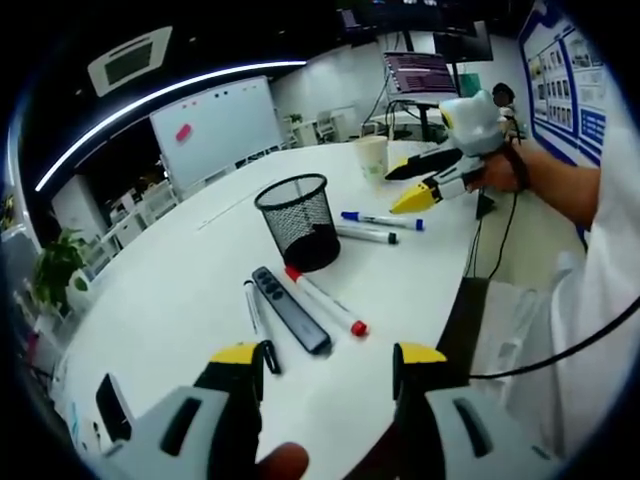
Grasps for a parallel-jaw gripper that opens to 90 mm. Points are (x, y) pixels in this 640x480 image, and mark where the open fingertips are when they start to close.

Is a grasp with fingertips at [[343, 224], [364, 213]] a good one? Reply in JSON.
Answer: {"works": false, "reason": "blocked"}

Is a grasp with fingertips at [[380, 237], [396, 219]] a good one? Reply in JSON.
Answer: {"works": false, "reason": "slips"}

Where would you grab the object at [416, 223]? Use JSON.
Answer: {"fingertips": [[374, 230], [390, 214]]}

